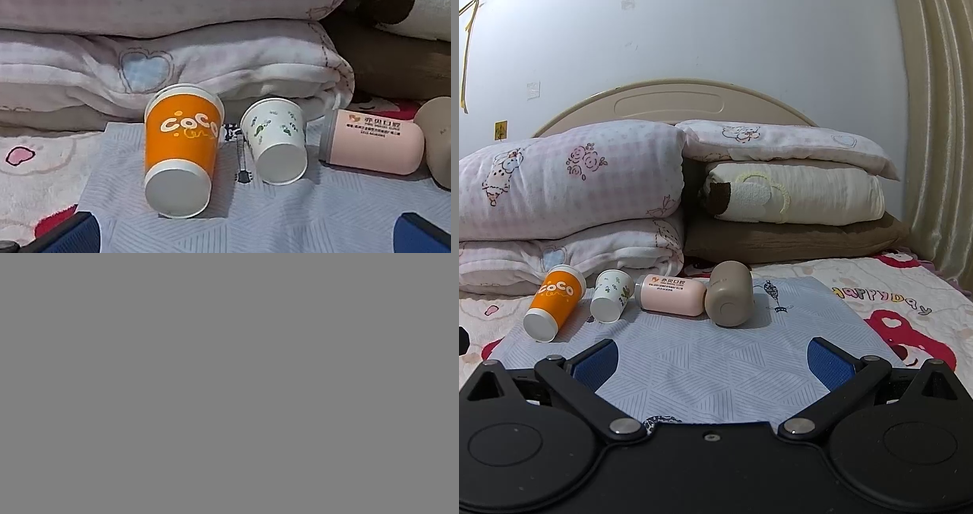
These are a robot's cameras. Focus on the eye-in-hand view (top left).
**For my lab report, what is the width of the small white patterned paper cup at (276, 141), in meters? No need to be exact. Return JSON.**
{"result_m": 0.06}

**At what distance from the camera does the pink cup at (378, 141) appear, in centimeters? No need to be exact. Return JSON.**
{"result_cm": 47}

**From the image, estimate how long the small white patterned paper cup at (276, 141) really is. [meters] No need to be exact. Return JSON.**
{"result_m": 0.10}

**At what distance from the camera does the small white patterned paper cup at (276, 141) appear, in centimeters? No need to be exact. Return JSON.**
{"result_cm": 45}

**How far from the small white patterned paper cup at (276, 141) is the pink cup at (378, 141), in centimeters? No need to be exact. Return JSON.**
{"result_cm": 11}

